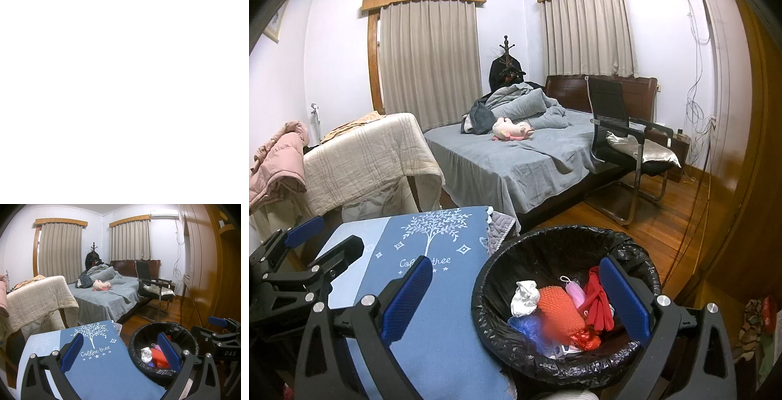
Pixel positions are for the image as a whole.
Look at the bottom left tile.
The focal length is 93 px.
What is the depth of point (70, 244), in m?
2.014
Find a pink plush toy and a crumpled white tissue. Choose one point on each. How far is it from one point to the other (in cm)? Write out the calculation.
Pink plush toy: pixel (100, 285), depth ≈ 134.6 cm
Crumpled white tissue: pixel (145, 354), depth ≈ 38.4 cm
Offset in the image plane ≈ 68.7 cm
Depth offset = 134.6 − 38.4 = 96.2 cm
Straight-line distance = √(offset in the image plane² + depth offset²) = √(68.7² + 96.2²) = 118.2 cm
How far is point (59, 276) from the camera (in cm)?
61.6
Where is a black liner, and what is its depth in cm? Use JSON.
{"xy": [180, 329], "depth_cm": 42.2}
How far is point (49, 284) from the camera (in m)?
0.546
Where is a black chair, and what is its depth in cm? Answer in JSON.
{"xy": [143, 270], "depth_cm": 145.2}
